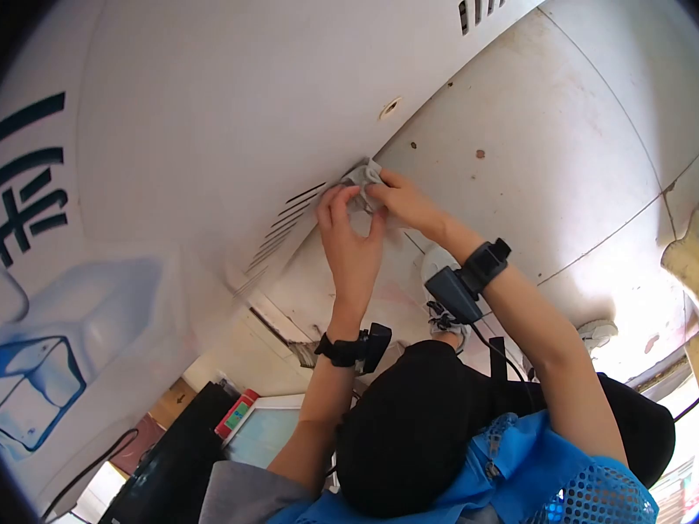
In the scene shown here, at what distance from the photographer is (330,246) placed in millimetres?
344

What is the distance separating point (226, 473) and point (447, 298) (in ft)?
0.979

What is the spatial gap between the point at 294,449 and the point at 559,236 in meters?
0.532

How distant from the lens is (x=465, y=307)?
26.9 cm

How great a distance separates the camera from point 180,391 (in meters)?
2.352

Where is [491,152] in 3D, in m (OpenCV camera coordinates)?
(0.230, -0.184, 0.372)

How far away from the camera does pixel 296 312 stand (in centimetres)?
80.7

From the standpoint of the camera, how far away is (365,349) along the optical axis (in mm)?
360

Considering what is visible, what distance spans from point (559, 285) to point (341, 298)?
425mm

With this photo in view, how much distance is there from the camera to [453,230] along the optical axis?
27.9cm

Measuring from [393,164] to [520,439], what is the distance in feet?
1.490

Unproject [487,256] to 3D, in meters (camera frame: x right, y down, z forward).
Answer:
(0.144, -0.006, 0.255)

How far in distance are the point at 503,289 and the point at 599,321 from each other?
403mm

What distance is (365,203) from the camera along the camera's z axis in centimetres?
37.6

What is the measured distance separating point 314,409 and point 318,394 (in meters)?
0.021

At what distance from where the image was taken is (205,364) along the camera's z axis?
1.492m

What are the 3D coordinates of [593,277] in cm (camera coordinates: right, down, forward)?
(47.3, 2.6, 36.1)

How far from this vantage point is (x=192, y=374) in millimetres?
1717
